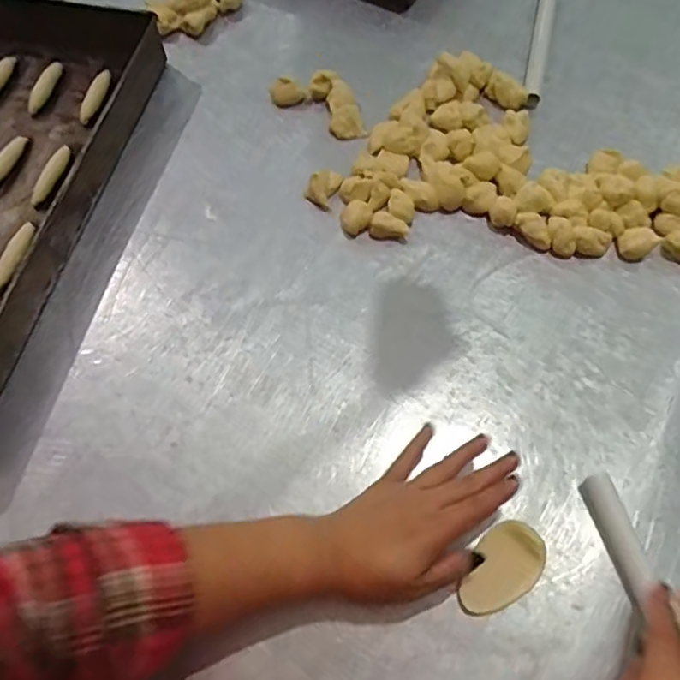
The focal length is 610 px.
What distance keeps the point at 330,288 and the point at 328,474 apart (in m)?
0.178

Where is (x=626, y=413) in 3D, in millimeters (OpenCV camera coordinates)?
(247, 63, 525)

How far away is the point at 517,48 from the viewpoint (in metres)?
0.740

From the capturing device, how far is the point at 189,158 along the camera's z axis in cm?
66.8

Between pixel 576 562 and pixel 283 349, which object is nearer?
pixel 576 562

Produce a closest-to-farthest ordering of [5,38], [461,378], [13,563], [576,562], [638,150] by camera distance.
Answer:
[13,563] → [576,562] → [461,378] → [638,150] → [5,38]

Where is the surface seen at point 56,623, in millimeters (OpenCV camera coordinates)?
(-147, 148, 317)

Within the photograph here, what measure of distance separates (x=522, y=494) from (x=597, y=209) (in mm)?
289

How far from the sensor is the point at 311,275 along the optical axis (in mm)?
591

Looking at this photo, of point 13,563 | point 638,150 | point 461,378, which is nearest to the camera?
point 13,563

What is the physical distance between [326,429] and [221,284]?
0.589ft

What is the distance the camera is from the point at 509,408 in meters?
0.530

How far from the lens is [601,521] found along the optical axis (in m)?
0.476

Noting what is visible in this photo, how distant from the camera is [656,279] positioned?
59.0 centimetres

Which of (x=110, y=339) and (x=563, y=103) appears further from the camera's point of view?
(x=563, y=103)

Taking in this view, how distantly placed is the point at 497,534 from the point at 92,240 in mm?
474

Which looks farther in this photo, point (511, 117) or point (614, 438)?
point (511, 117)

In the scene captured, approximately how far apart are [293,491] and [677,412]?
0.333 metres

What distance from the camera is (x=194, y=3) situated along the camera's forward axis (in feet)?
2.501

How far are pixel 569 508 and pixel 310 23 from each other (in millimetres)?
634

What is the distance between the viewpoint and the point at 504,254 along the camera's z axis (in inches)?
23.88

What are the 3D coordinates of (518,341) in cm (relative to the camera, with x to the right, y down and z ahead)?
(16.4, 0.1, 56.1)

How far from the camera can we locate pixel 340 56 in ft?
2.446
